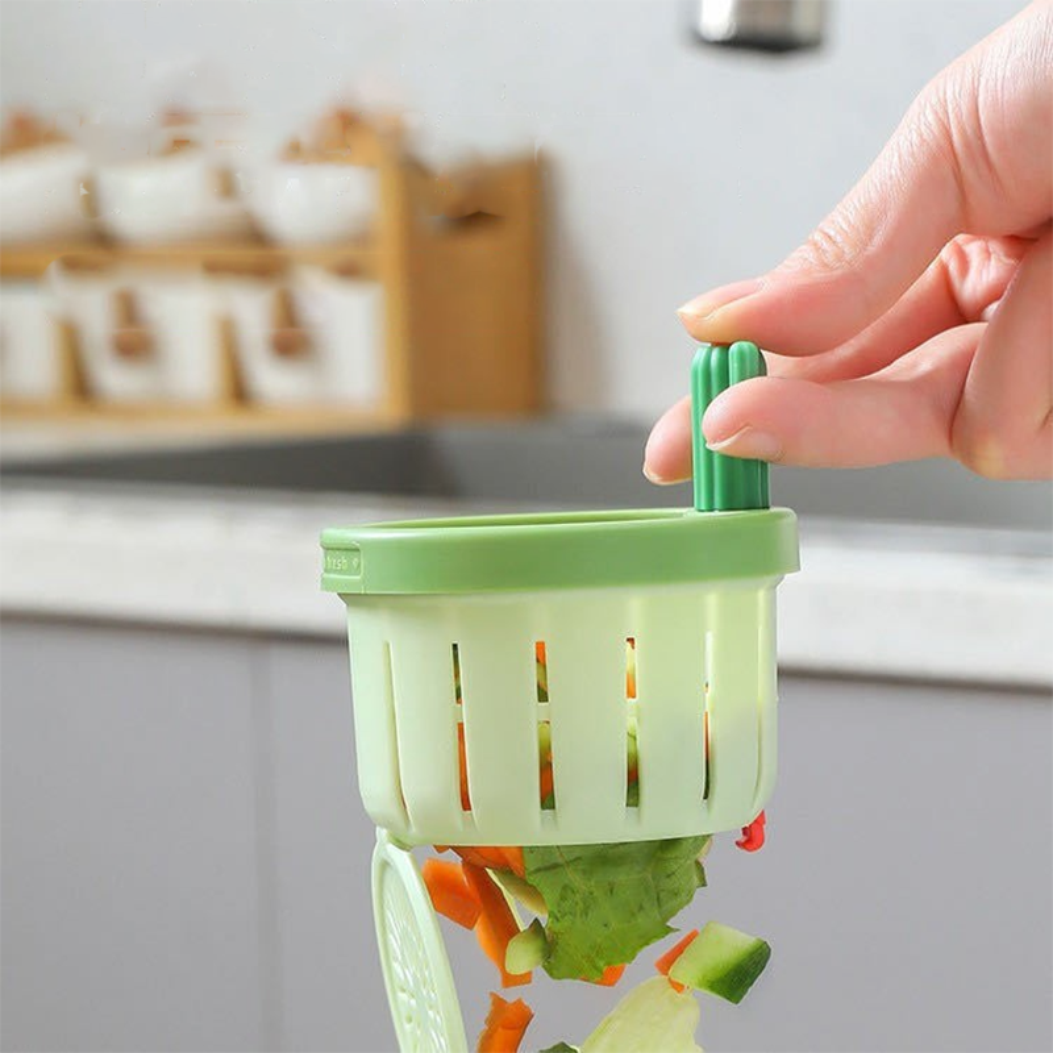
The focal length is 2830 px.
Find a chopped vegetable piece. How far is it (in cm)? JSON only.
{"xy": [611, 899], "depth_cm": 61.9}
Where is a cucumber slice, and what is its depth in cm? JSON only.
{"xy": [721, 962], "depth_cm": 63.6}
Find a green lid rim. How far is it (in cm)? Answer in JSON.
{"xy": [558, 552], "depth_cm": 59.1}
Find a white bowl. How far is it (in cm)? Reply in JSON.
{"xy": [167, 200], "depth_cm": 203.2}
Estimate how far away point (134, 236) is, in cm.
205.8
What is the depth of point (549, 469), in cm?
181.7
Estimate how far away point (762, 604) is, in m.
0.617
